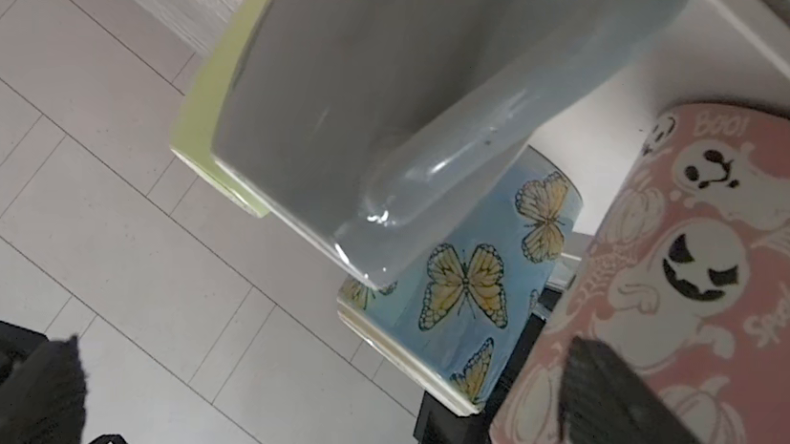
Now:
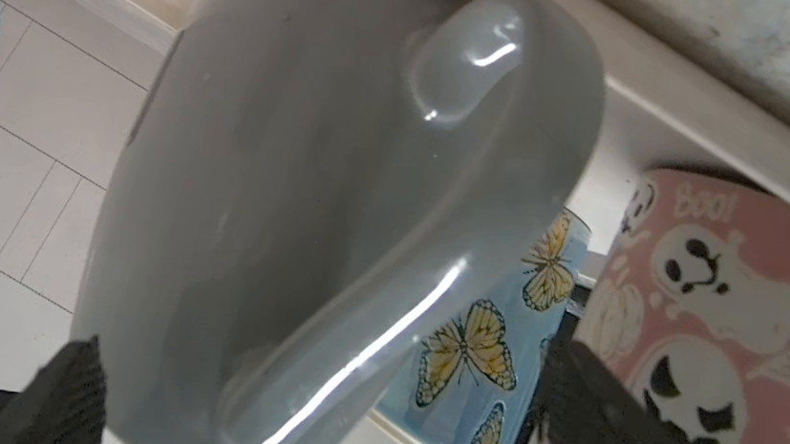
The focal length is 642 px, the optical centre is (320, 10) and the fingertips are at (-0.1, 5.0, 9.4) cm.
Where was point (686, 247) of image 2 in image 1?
[704, 156]
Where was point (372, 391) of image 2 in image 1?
[491, 175]
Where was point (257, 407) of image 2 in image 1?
[397, 177]
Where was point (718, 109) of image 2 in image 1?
[761, 14]
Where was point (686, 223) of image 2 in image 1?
[704, 139]
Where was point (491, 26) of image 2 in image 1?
out of view
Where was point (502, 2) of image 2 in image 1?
out of view
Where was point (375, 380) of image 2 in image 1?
[502, 158]
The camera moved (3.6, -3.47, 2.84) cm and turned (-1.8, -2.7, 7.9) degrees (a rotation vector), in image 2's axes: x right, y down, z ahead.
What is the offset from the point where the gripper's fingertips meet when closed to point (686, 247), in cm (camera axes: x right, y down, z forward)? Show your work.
In image 1: (704, 156)
Lens distortion: small
With the camera's turn undone = (704, 156) rotated by (1.8, 2.7, -7.9) degrees = (760, 82)
Parallax in y = 82 - 247 = -165 px
Pixels from centre = 82 - 10 = 72 px
Depth = (focal length * move down - pixels from centre * move ahead) / parallax = (642 * (-3.47) - 72 * 2.84) / (-165) = (-2227.74 - 204.48) / (-165) = -2432.22 / (-165) = 14.7 cm
Right of the camera ≈ 8.4 cm
Down from the camera ≈ 5.1 cm
From the fingertips = (right, down, depth) - fingertips = (8.4, 5.1, 14.7) - (-0.1, 5.0, 9.4) = (8.5, 0.1, 5.3) cm
If I closed now, would that point be between the fingertips? no
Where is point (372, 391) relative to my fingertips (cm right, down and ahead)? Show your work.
In image 1: (491, 175)
Lens distortion: small
With the camera's turn undone = (491, 175) rotated by (1.8, 2.7, -7.9) degrees = (542, 129)
Parallax in y = 129 - 391 = -262 px
Pixels from centre = 129 - 10 = 119 px
Depth = (focal length * move down - pixels from centre * move ahead) / parallax = (642 * (-3.47) - 119 * 2.84) / (-262) = (-2227.74 - 337.96) / (-262) = -2565.7 / (-262) = 9.8 cm
Right of the camera ≈ 0.8 cm
Down from the camera ≈ 5.4 cm
From the fingertips = (right, down, depth) - fingertips = (0.8, 5.4, 9.8) - (-0.1, 5.0, 9.4) = (0.9, 0.4, 0.4) cm
If I closed now, would that point be between the fingertips? yes
